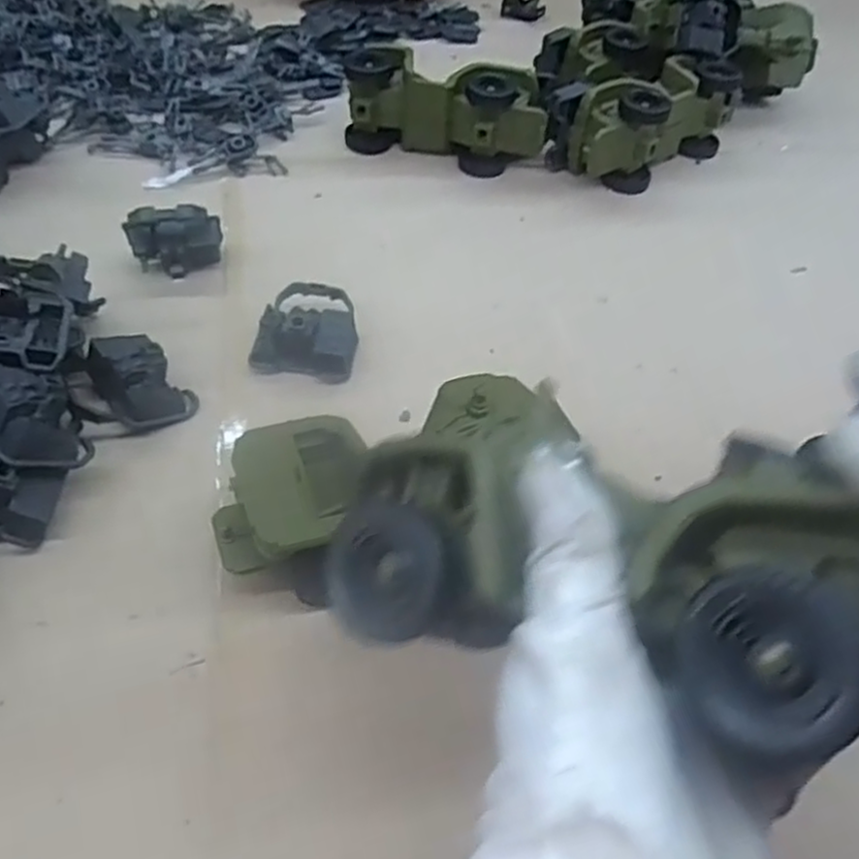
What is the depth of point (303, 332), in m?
0.513
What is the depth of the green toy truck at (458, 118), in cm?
70.4
